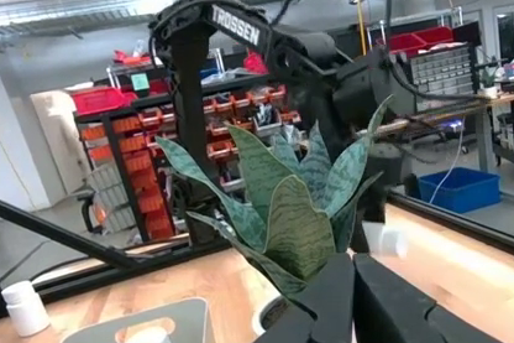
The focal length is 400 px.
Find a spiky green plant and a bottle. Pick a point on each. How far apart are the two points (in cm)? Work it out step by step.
Spiky green plant: pixel (292, 224), depth ≈ 25.9 cm
Bottle: pixel (26, 308), depth ≈ 56.3 cm
Gap in the image plane ≈ 41.7 cm
Depth gap = 56.3 − 25.9 = 30.4 cm
Distance = √(gap in the image plane² + depth gap²) = √(41.7² + 30.4²) = 51.6 cm
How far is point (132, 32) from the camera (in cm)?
463.7
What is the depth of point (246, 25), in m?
0.488
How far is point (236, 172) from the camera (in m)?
2.291
